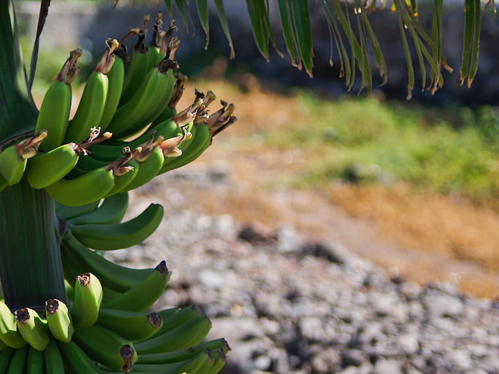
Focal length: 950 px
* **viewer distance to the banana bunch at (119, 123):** 111.4cm
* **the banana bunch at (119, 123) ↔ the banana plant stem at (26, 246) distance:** 18.0cm
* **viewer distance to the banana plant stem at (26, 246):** 110.3cm
